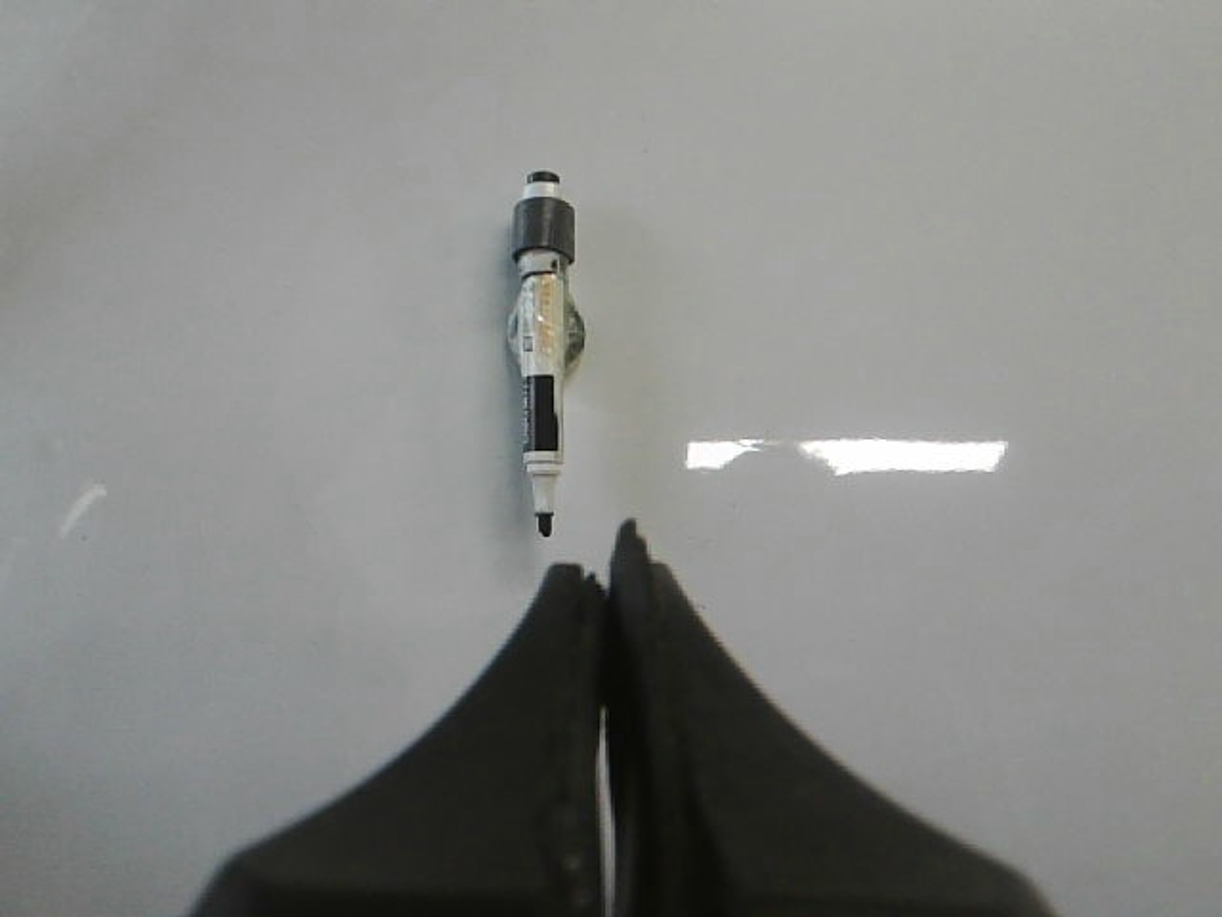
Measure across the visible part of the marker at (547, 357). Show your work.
Actual span: about 13.8 cm
Edge pixels: (547, 172), (547, 535)
Apparent span = 535 - 172 = 363 px
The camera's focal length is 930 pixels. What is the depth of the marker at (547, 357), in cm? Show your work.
Depth = focal length * actual span / apparent span = 930 * 13.8 / 363 = 35.4 cm
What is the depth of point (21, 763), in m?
0.356
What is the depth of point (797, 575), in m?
0.359
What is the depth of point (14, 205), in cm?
38.6
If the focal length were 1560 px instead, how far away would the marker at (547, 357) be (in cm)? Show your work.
Depth = focal length * actual span / apparent span = 1560 * 13.8 / 363 = 59.3 cm
